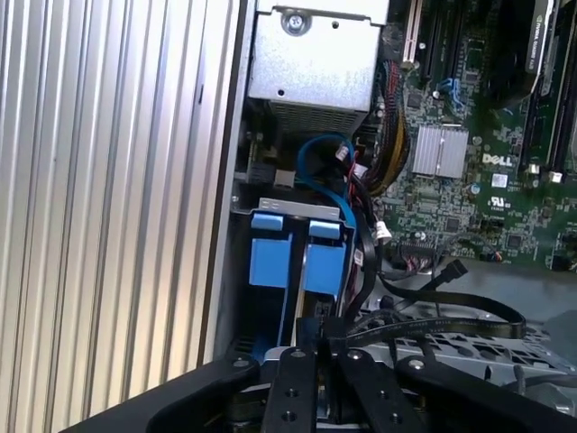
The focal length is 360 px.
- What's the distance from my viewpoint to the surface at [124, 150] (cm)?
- The depth is 35.2 cm.
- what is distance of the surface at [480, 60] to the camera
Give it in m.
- Somewhere near 0.312 m.
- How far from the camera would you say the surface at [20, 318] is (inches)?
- I'd estimate 14.6 in.
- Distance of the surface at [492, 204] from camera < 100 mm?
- no
